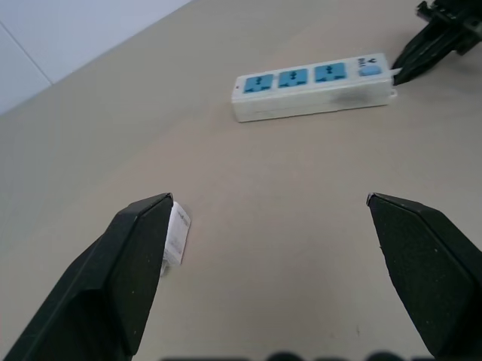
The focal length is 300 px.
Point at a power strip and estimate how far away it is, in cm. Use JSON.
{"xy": [358, 82], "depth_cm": 29.8}
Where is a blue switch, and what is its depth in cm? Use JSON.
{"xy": [369, 71], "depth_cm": 30.3}
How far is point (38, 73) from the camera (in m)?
0.556
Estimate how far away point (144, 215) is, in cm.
7.7
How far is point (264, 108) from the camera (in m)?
0.334
